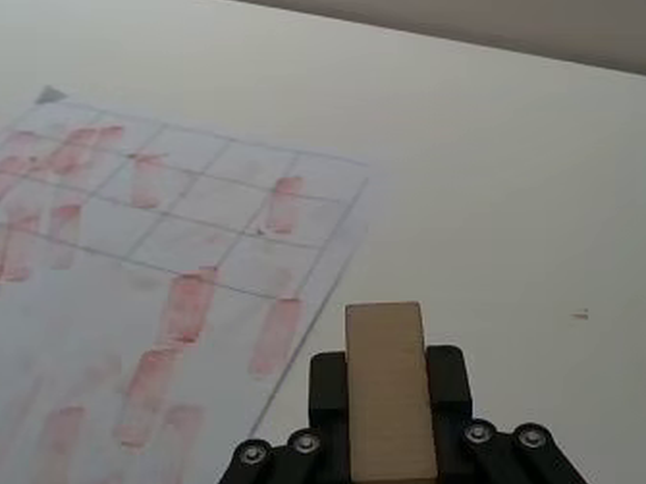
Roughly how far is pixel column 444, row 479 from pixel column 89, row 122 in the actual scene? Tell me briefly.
Close to 12.6 inches.
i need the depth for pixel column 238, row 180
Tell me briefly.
Maybe 14.5 inches.
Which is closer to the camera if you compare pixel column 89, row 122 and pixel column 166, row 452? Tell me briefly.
It's pixel column 166, row 452.
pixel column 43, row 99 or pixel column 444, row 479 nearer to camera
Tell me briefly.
Pixel column 444, row 479 sits closer.
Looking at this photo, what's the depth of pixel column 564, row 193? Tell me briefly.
Around 14.1 inches.
